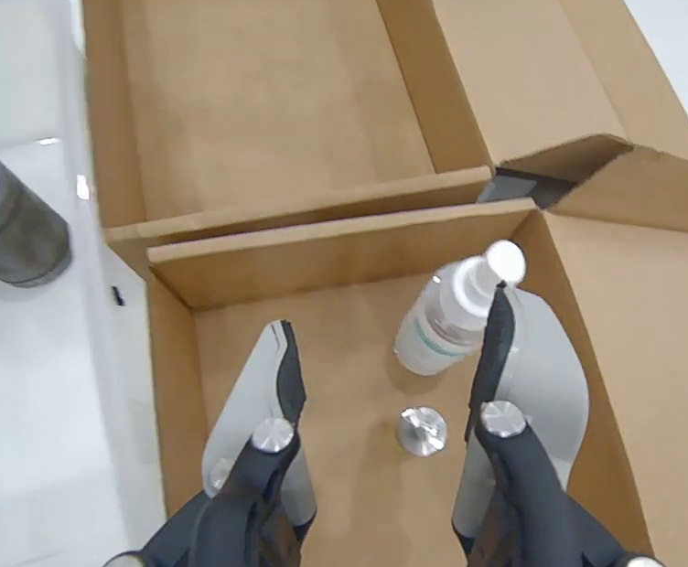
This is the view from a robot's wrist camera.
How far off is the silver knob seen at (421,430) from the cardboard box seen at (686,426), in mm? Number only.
163
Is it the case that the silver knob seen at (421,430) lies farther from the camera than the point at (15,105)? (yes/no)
no
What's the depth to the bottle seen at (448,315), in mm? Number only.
182
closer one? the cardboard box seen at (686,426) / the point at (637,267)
cardboard box seen at (686,426)
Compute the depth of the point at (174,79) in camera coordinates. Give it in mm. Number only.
347
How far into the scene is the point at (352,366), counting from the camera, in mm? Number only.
275
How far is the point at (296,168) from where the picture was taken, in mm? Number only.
325
